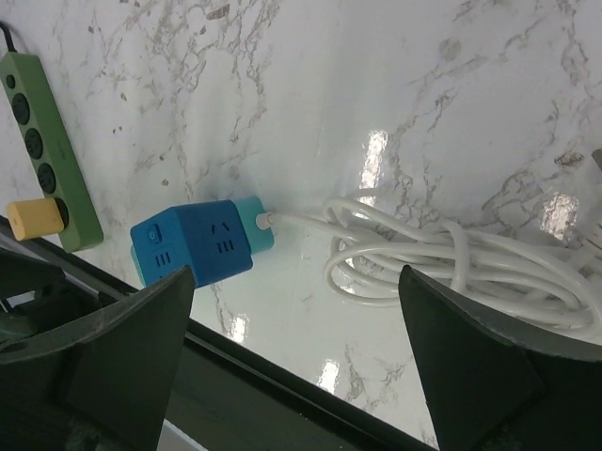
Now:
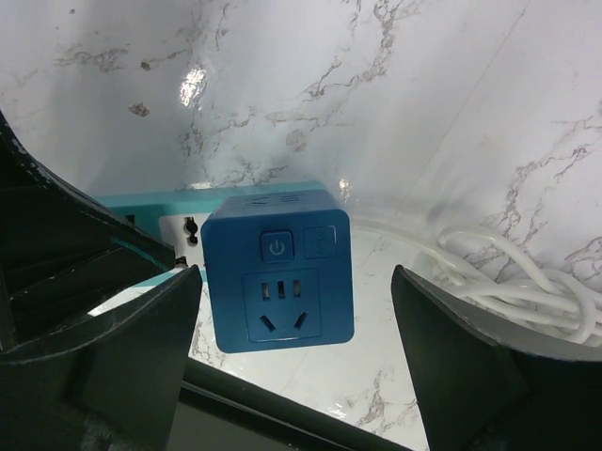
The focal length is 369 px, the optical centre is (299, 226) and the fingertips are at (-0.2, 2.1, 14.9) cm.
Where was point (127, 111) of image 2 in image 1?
[161, 185]
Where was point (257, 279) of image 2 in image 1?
[153, 255]
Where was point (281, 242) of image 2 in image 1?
[153, 231]
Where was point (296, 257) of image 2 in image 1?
[162, 238]
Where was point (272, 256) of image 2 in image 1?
[152, 240]
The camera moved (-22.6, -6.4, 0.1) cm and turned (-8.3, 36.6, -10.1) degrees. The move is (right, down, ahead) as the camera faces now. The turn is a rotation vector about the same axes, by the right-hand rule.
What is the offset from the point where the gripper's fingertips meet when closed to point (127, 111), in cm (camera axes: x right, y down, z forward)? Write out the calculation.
Same point in image 1: (161, 185)
Lens distortion: small
With the camera's turn undone = (161, 185) rotated by (8.3, -36.6, 10.1) degrees = (-262, 1)
Parallax in x = -262 - 127 = -389 px
Pixels from centre = -262 - 299 = -561 px
Depth = (focal length * move right - pixels from centre * move ahead) / parallax = (369 * (-22.6) - (-561) * 0.1) / (-389) = (-8339.4 - (-56.1)) / (-389) = -8283.3 / (-389) = 21.3 cm
Right of the camera = (x - centre x) * depth / focal length = (127 - 299) * 21.3 / 369 = -9.9 cm
Down from the camera = (y - centre y) * depth / focal length = (111 - 226) * 21.3 / 369 = -6.6 cm
From the fingertips = (right, down, depth) - fingertips = (-9.9, -6.6, 21.3) - (-0.2, 2.1, 14.9) = (-9.7, -8.7, 6.4) cm
Is that point where the fingertips would close? no
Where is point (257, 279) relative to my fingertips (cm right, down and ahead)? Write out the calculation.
Same point in image 1: (153, 255)
Lens distortion: small
With the camera's turn undone = (153, 255) rotated by (8.3, -36.6, 10.1) degrees = (-297, 122)
Parallax in x = -297 - 257 = -554 px
Pixels from centre = -297 - 299 = -596 px
Depth = (focal length * move right - pixels from centre * move ahead) / parallax = (369 * (-22.6) - (-596) * 0.1) / (-554) = (-8339.4 - (-59.6)) / (-554) = -8279.8 / (-554) = 14.9 cm
Right of the camera = (x - centre x) * depth / focal length = (257 - 299) * 14.9 / 369 = -1.7 cm
Down from the camera = (y - centre y) * depth / focal length = (279 - 226) * 14.9 / 369 = 2.1 cm
From the fingertips = (right, down, depth) - fingertips = (-1.7, 2.1, 14.9) - (-0.2, 2.1, 14.9) = (-1.5, 0.0, 0.0) cm
Is that point where the fingertips would close? yes
